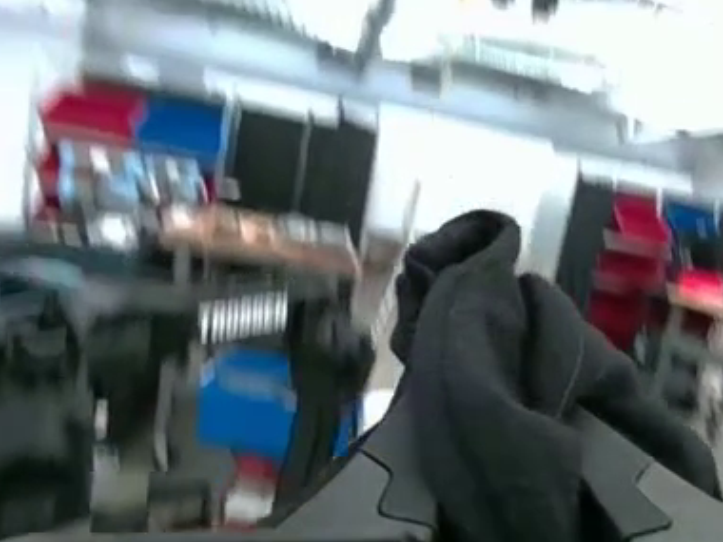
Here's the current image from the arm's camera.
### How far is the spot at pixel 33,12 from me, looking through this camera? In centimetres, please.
466.4

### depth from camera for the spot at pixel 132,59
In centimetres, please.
478.1

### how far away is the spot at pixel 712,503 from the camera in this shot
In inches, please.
2.4

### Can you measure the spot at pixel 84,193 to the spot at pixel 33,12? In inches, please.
118.7

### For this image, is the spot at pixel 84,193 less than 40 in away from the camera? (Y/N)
N

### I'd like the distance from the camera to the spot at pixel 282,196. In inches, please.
149.1

